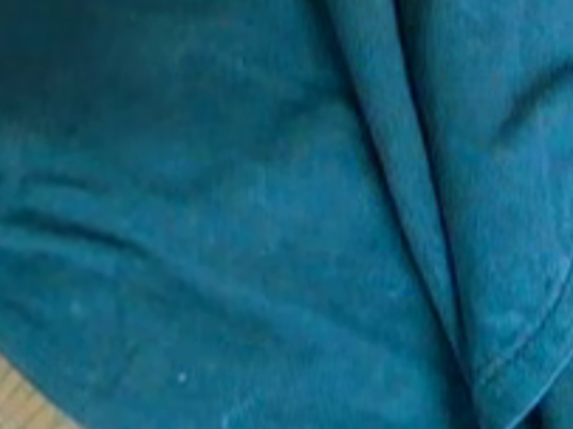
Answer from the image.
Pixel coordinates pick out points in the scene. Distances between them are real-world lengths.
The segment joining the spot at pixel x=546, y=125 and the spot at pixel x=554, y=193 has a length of 0.017 meters.
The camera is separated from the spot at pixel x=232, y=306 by 0.224 meters.
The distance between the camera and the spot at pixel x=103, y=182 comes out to 0.217 meters.
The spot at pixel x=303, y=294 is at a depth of 0.228 meters.
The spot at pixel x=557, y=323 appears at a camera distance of 0.219 meters.
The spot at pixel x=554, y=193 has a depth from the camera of 0.233 meters.
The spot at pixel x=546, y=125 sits 0.237 meters from the camera.
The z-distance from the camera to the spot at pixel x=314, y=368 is 0.229 meters.
